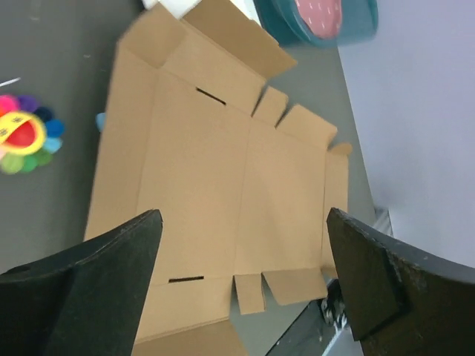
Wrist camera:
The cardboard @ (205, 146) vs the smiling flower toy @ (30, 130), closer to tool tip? the smiling flower toy
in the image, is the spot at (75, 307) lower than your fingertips yes
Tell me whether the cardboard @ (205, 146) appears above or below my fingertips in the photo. above
